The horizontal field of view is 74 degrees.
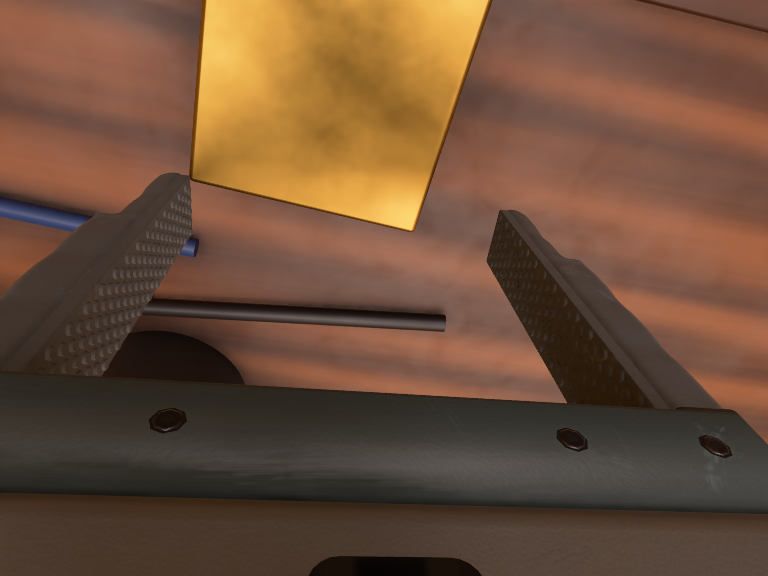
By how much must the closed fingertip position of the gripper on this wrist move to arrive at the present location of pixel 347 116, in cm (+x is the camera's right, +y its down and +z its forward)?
(0.2, -3.4, -2.4)

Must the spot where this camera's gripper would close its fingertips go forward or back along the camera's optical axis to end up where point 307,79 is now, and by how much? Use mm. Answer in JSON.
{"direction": "back", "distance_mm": 31}

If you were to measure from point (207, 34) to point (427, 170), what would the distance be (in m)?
0.09

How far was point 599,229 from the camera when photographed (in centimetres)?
27.2

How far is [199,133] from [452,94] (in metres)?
0.09

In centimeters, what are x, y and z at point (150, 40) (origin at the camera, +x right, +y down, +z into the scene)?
(-9.9, -10.5, 21.7)

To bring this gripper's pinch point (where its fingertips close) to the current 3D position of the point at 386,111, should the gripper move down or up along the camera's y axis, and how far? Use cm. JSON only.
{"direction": "up", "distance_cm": 3.6}

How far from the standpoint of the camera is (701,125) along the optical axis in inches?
9.61

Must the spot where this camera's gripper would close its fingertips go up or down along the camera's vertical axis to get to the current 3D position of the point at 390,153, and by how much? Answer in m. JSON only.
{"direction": "up", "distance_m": 0.023}

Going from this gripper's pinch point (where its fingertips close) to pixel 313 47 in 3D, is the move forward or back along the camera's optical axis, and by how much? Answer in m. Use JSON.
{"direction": "back", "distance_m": 0.036}

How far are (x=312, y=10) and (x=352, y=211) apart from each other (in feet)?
0.23

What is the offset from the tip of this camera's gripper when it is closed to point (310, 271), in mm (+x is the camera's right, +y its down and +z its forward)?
(-26, 18, 74)

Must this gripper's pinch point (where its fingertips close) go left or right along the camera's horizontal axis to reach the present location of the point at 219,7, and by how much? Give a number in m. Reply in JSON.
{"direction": "left", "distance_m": 0.038}

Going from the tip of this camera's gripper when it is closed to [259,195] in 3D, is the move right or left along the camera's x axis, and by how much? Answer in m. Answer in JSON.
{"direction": "left", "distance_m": 0.034}

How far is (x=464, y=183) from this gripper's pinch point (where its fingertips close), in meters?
0.08

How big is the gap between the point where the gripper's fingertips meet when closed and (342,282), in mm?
83

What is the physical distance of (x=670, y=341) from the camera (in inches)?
12.44

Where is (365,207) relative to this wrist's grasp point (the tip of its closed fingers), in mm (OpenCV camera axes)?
(7, -5, -4)

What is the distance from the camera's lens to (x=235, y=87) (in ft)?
0.58

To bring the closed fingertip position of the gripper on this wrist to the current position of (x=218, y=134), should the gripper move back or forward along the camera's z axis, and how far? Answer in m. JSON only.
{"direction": "back", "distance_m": 0.022}
